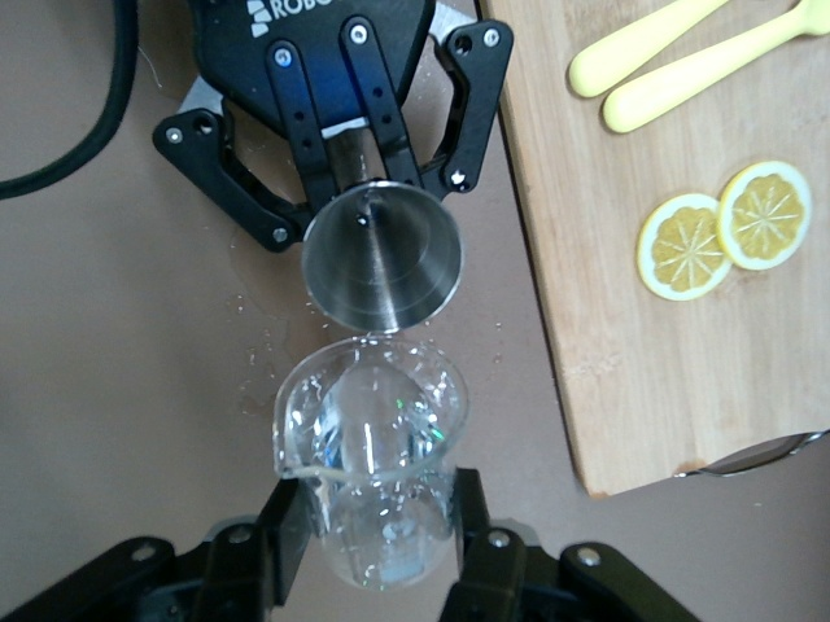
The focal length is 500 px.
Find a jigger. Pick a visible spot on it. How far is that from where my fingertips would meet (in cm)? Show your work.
Where the fingertips would meet: pixel (385, 495), depth ≈ 16.4 cm
Jigger: pixel (383, 272), depth ≈ 15.6 cm
Forward = object depth - fingertip depth = 15.6 - 16.4 = -0.8 cm
Right of the fingertips ≈ 0.0 cm
Down from the fingertips ≈ -7.2 cm
Distance = √(forward² + right² + down²) = √((-0.8)² + 0.0² + (-7.2)²) = 7.2 cm
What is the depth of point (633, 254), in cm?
27.5
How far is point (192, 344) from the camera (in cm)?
28.5
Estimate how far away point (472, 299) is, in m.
0.29
